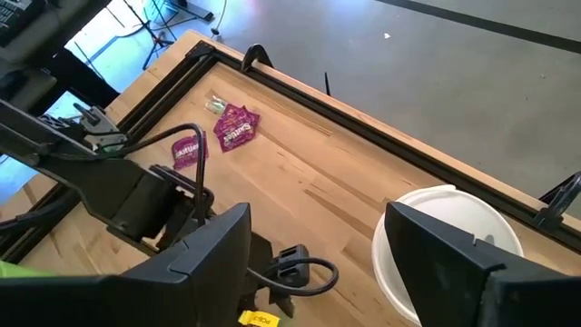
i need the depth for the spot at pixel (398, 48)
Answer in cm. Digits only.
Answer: 172.9
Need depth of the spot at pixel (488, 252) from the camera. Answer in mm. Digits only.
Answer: 67
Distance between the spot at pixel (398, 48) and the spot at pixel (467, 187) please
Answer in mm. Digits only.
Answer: 1519
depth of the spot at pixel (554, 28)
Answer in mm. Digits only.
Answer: 1503
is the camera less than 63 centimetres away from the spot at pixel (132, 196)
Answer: yes
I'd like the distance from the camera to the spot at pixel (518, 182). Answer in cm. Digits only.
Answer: 122.2
